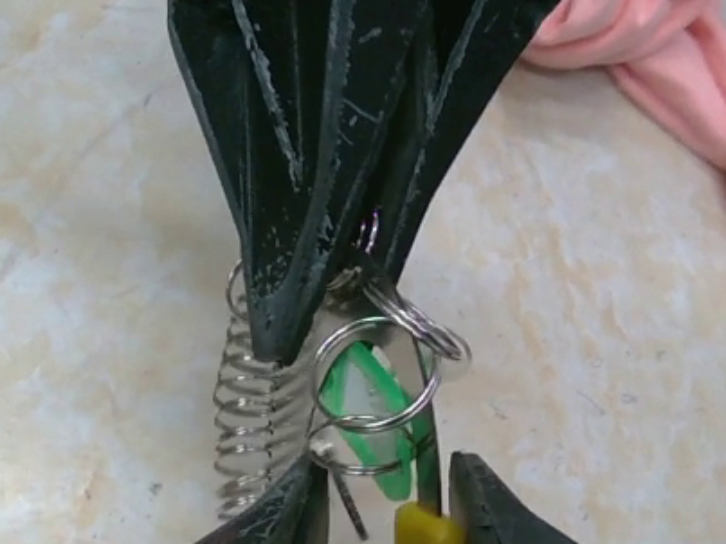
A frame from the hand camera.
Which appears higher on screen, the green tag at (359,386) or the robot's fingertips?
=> the green tag at (359,386)
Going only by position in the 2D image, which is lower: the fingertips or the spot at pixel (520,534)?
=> the spot at pixel (520,534)
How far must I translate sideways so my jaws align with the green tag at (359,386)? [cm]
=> 0.6 centimetres to the left
